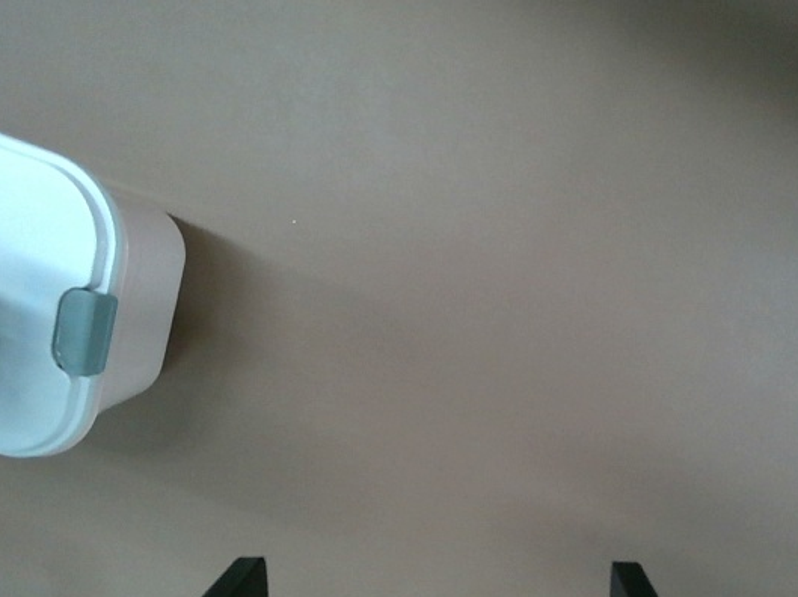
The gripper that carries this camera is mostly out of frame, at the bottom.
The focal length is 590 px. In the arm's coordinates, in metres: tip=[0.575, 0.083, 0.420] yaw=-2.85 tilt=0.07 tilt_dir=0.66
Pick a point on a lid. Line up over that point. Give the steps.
Lid: at (59, 232)
Going straight down, the gripper lands at: (495, 365)
Gap right in the picture ≈ -0.322 m
Gap up in the picture ≈ 0.122 m
Picture right, in the arm's axes = (cos(yaw), sin(yaw)) = (cos(-2.85), sin(-2.85)) = (-0.958, -0.287)
Picture up, in the arm's axes = (-sin(yaw), cos(yaw)) = (0.287, -0.958)
Move = gap right · picture right + gap up · picture up = -0.322 · (-0.958, -0.287) + 0.122 · (0.287, -0.958) = (0.343, -0.024) m
Goal = tip + move = (0.575, 0.083) + (0.343, -0.024) = (0.918, 0.059) m
Distance to move = √(0.343² + (-0.024)²) = 0.344 m
Lined up before the move (within 0.02 m)? 0.344 ≥ 0.02, so no
